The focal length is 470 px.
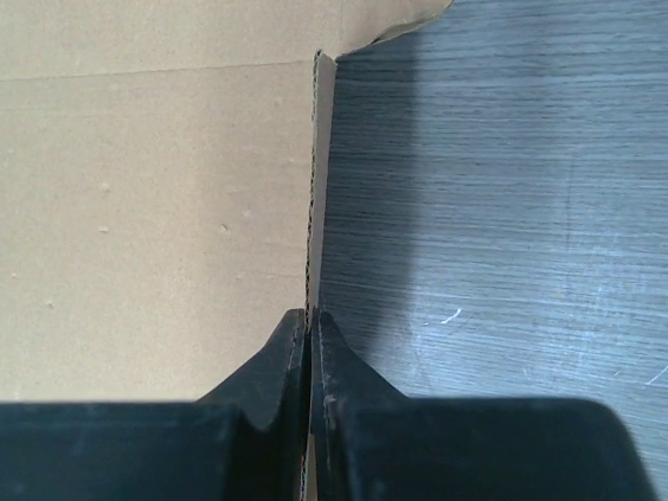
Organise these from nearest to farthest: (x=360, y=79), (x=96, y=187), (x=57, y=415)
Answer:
(x=57, y=415)
(x=360, y=79)
(x=96, y=187)

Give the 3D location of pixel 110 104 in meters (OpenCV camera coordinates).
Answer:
(-0.115, -0.075, 0.234)

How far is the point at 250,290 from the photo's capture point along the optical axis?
0.241m

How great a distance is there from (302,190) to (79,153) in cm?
12.6

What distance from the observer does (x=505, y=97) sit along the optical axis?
0.655 feet

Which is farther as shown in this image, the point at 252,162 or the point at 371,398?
the point at 252,162

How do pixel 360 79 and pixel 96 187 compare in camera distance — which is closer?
pixel 360 79

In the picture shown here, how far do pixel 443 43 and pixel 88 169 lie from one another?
7.50 inches

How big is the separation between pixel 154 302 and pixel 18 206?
10.1 cm

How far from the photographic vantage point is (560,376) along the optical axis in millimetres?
219

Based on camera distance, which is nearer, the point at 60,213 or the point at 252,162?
the point at 252,162

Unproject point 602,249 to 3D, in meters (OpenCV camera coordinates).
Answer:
(0.114, 0.000, 0.202)

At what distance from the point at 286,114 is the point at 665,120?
0.155 meters

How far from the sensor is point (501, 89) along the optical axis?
0.199 m

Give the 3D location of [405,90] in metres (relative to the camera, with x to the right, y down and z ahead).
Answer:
(0.032, -0.071, 0.210)

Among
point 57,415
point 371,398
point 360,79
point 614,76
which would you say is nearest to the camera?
point 57,415

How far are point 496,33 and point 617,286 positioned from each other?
0.118 meters

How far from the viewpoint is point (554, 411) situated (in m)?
0.034

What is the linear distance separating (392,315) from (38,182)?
21.0cm

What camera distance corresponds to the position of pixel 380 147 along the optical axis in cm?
21.9

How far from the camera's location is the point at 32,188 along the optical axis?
257mm

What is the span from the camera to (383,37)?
0.207 meters

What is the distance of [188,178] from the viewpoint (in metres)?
0.235
